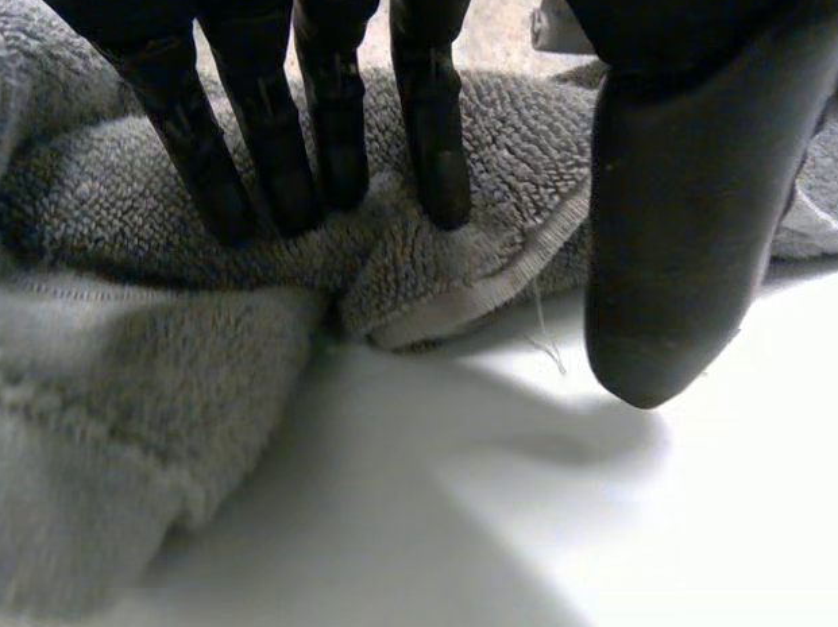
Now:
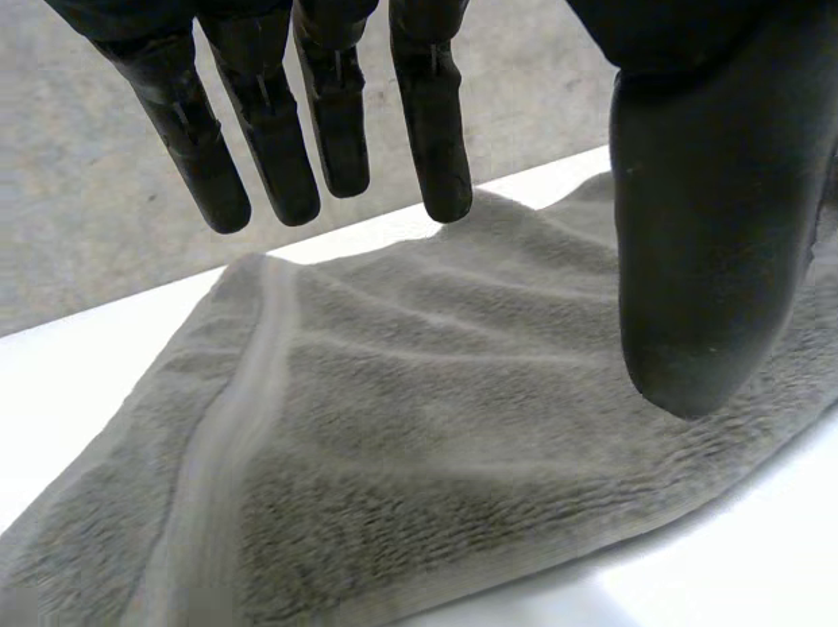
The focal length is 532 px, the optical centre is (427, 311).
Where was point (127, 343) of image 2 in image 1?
out of view
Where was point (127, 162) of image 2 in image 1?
out of view
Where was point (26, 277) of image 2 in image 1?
out of view
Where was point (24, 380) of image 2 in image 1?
out of view
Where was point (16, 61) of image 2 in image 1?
out of view
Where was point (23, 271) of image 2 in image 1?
out of view
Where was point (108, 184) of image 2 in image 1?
out of view
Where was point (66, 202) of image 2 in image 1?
out of view
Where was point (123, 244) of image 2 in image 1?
out of view
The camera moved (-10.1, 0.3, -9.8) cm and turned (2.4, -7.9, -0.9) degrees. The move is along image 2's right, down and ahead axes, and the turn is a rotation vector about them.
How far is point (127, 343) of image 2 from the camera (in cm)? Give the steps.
Same point in image 1: out of view, so can't triangulate
Depth by eye ≈ 49.3 cm
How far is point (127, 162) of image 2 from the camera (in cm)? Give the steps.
Same point in image 1: out of view, so can't triangulate
Depth by eye ≈ 58.6 cm
